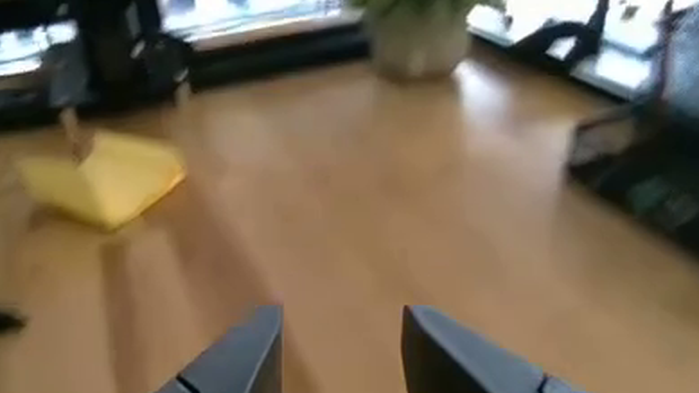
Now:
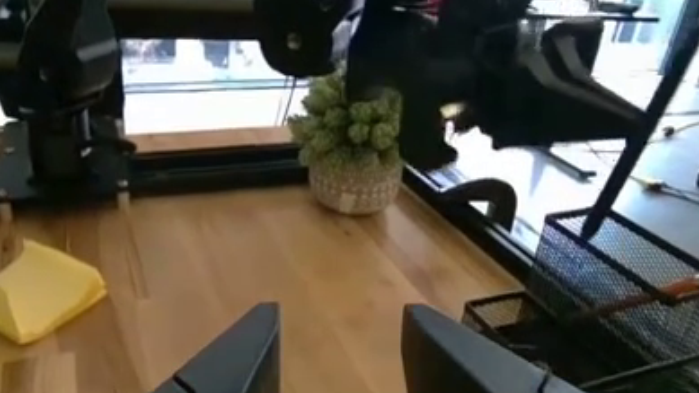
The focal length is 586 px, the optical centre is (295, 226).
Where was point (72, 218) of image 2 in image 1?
[136, 117]
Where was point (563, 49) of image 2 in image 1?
moved
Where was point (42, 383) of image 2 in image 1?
[138, 259]
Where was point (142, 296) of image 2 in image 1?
[221, 176]
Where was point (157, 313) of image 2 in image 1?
[239, 188]
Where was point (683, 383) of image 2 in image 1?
out of view
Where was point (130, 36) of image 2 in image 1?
out of view
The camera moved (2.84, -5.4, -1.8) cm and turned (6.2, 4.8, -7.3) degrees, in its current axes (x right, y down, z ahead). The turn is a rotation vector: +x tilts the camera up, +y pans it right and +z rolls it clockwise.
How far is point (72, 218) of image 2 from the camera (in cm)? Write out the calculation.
In image 1: (136, 117)
Lens distortion: small
Without the rotation = (136, 117) rotated by (-6.2, -4.8, 7.3) degrees = (97, 157)
Shift in y = 157 - 218 = -61 px
Pixels from centre = 157 - 226 = -69 px
Depth = (focal length * move down - pixels from centre * move ahead) / shift = (586 * (-5.4) - (-69) * (-1.8)) / (-61) = (-3164.4 - 124.2) / (-61) = -3288.6 / (-61) = 53.9 cm
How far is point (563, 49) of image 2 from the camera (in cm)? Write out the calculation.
In image 1: it moved, so can't triangulate
Depth by eye: about 37.5 cm
